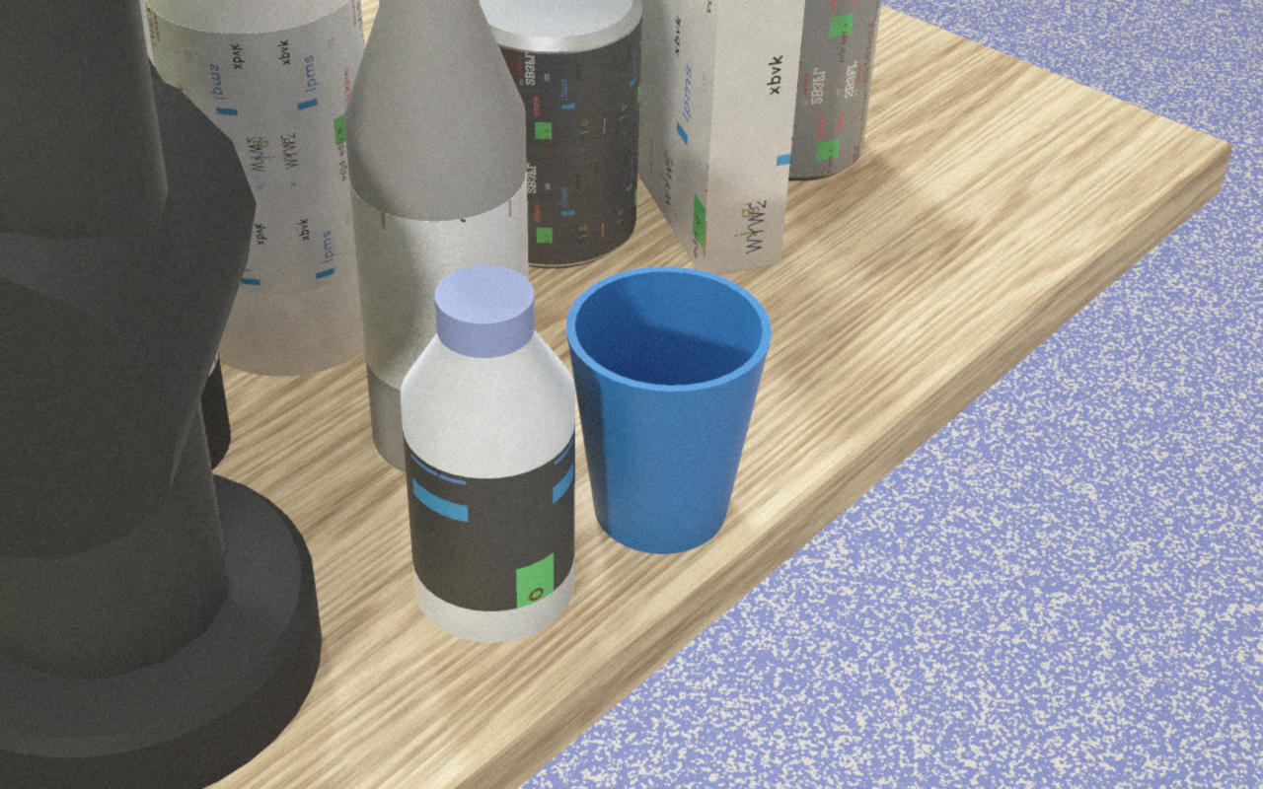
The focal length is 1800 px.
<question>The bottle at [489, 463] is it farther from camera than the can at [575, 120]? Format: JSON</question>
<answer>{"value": false}</answer>
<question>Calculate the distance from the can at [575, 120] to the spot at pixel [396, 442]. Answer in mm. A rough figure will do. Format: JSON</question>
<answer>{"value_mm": 154}</answer>
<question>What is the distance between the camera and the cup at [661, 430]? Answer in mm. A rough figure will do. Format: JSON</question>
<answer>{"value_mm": 588}</answer>
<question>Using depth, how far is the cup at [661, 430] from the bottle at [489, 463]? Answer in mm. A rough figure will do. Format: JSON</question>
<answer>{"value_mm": 66}</answer>
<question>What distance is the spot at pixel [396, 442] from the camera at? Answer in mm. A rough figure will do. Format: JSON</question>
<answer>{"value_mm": 657}</answer>
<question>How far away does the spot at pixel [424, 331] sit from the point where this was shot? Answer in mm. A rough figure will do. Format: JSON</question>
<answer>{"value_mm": 618}</answer>
